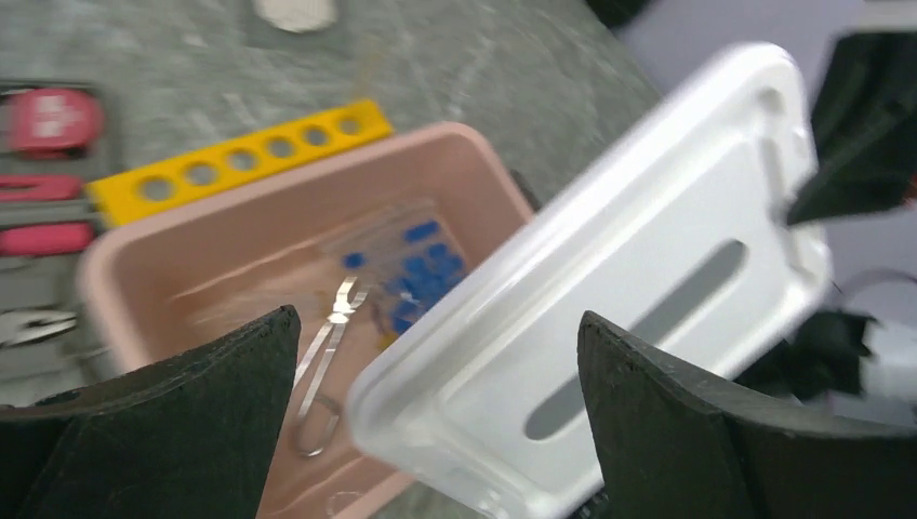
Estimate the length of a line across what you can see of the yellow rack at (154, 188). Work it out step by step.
Real span ~ 22.9 cm
Edges: (97, 206), (384, 117)
Span in the image = sqrt((384 - 97)**2 + (206 - 117)**2) = 300 px
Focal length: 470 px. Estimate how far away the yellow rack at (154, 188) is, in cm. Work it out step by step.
Distance from the camera = focal length * real span / span in the image = 470 * 22.9 / 300 = 35.9 cm
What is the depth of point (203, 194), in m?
0.343
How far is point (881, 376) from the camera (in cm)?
44.8
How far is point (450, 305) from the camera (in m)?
0.218
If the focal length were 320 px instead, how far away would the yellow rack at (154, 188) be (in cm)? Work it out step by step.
Distance from the camera = focal length * real span / span in the image = 320 * 22.9 / 300 = 24.4 cm
